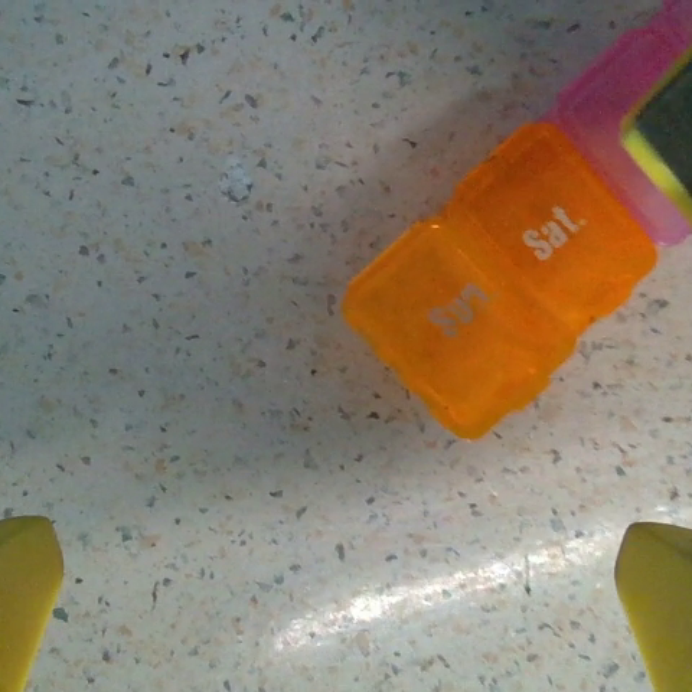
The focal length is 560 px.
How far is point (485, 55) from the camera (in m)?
0.13
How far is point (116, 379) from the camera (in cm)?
13.8
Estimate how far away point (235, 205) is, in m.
0.14
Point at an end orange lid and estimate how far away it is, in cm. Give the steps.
Pixel: (477, 303)
Edge pixels: (401, 378), (607, 189)
Span in pixels = √((607 − 401)² + (378 − 189)²) = 280 px
Actual span ≈ 5.6 cm
Distance from the camera = focal length × actual span ÷ span in pixels = 560 × 5.6 ÷ 280 = 11.2 cm
